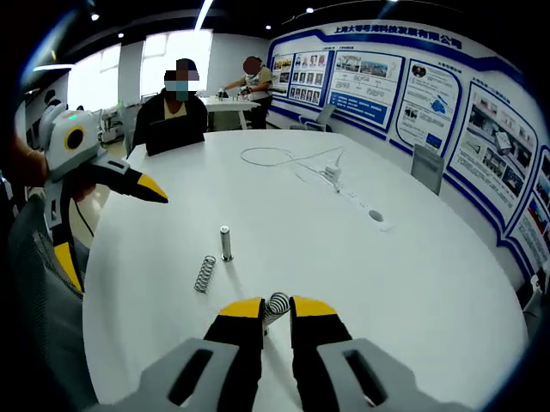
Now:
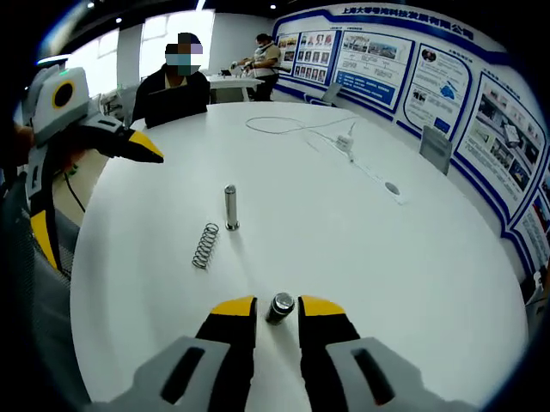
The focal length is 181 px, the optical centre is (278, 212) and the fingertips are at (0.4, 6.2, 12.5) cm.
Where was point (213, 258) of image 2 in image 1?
[211, 284]
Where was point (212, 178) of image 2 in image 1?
[210, 209]
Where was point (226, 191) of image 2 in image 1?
[221, 231]
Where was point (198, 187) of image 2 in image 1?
[198, 221]
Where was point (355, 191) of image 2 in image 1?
[338, 222]
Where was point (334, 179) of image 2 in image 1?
[319, 212]
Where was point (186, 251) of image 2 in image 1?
[188, 277]
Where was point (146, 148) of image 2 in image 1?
[153, 190]
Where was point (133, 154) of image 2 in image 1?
[141, 194]
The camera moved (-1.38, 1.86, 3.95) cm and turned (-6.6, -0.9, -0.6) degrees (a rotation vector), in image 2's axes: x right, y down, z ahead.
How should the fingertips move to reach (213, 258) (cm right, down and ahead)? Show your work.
In image 1: (211, 284)
Lens distortion: small
Without the rotation = (211, 284) rotated by (6.6, 0.9, 0.6) degrees = (216, 260)
Shift in x = 216 - 213 = 3 px, too small to triangulate
Estimated depth ≈ 18.0 cm
Right of the camera ≈ -6.9 cm
Down from the camera ≈ 4.9 cm
Offset = (right, down, depth) - fingertips = (-6.9, 4.9, 18.0) - (0.4, 6.2, 12.5) = (-7.3, -1.3, 5.5) cm
Would closing now pinch that exact spot? no
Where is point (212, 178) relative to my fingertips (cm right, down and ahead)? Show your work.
In image 1: (210, 209)
Lens distortion: too large to triangulate
Estimated depth ≈ 27.6 cm
Right of the camera ≈ -10.6 cm
Down from the camera ≈ -5.5 cm
Offset = (right, down, depth) - fingertips = (-10.6, -5.5, 27.6) - (0.4, 6.2, 12.5) = (-11.0, -11.7, 15.1) cm
Would closing now pinch that exact spot? no
